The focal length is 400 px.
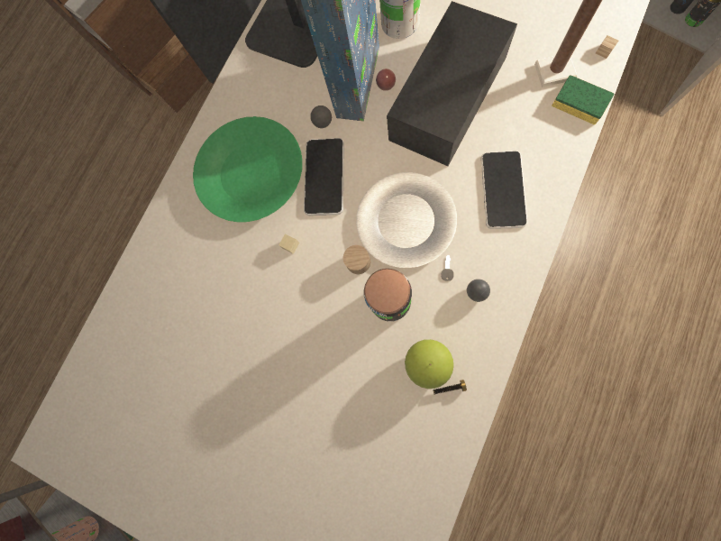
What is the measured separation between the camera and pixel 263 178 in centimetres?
79.4

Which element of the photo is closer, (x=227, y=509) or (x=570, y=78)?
(x=227, y=509)

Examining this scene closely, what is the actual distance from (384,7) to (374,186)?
0.347 m

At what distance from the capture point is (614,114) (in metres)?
1.556

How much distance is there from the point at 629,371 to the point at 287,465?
1.260 m

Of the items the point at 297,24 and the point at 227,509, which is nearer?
the point at 227,509

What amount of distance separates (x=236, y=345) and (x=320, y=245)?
9.59 inches

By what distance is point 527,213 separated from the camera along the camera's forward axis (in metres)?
0.724

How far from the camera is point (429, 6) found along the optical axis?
0.835 meters

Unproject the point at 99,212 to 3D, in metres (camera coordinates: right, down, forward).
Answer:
(-1.144, -0.255, 1.732)

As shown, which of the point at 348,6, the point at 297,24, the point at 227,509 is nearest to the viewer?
the point at 348,6

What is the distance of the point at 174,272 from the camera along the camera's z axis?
780 millimetres

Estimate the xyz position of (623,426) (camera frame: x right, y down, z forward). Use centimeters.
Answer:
(88.9, 52.6, 133.6)

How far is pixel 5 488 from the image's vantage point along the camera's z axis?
153.5 cm

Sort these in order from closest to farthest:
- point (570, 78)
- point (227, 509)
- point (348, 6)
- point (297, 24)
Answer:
point (348, 6), point (227, 509), point (570, 78), point (297, 24)

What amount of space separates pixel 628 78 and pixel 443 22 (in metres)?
1.293

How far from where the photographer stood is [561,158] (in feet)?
2.418

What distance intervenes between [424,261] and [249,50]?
0.608 meters

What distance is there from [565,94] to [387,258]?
0.450m

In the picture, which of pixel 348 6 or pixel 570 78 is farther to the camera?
pixel 570 78

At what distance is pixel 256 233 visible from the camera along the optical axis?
77.6cm

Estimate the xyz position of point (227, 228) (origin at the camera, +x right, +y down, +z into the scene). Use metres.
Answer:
(-0.264, -0.083, 0.786)

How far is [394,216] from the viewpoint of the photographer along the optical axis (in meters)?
0.747
